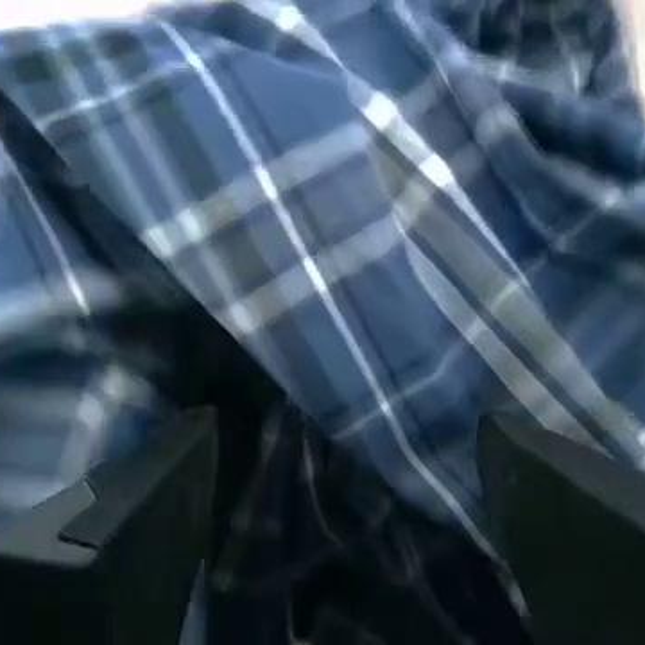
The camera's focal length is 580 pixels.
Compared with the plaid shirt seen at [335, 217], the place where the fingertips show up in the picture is lower.
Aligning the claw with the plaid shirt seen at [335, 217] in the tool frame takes 0.2 cm to the left and 3.6 cm up.
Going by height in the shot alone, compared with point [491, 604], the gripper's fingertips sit higher.
